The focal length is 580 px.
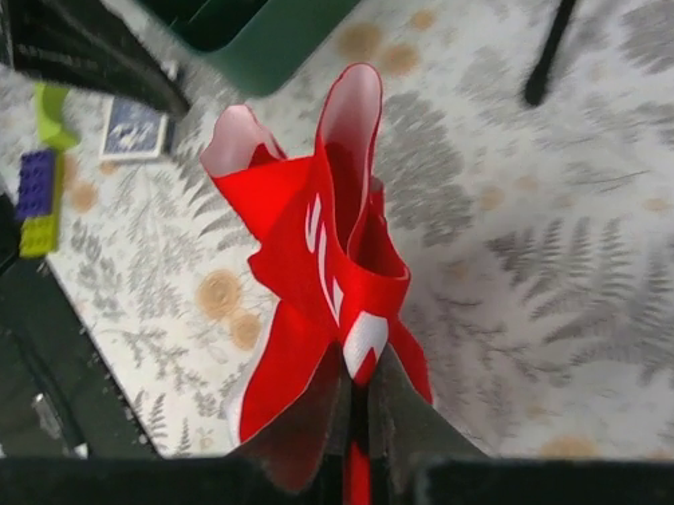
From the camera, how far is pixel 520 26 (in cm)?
44.8

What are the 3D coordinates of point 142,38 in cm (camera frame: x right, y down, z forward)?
(-18.5, -20.5, 57.3)

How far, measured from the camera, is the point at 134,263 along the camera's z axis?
50.8 centimetres

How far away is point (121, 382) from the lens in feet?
1.586

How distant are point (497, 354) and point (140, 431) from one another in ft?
0.948

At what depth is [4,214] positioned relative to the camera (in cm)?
56.3

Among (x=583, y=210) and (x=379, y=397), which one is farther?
(x=583, y=210)

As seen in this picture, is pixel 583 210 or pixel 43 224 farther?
pixel 43 224

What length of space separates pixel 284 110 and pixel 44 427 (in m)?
0.335

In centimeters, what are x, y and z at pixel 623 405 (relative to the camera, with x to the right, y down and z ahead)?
(18.5, 9.8, 35.9)

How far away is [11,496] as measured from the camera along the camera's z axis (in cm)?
3.3

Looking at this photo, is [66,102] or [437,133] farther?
[66,102]

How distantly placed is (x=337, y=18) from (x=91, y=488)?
0.504m

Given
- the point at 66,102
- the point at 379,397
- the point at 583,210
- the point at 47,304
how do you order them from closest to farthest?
the point at 379,397 → the point at 583,210 → the point at 47,304 → the point at 66,102

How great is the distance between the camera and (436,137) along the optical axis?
0.447 metres

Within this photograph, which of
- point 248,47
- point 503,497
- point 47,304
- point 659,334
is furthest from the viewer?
point 47,304

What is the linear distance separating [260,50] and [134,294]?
0.743 ft

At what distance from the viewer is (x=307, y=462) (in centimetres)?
7.3

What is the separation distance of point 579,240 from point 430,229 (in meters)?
0.105

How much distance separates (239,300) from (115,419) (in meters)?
0.142

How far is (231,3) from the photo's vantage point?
465mm

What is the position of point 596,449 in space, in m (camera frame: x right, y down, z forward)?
(0.167, 0.127, 0.358)

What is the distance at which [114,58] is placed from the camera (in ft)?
0.896
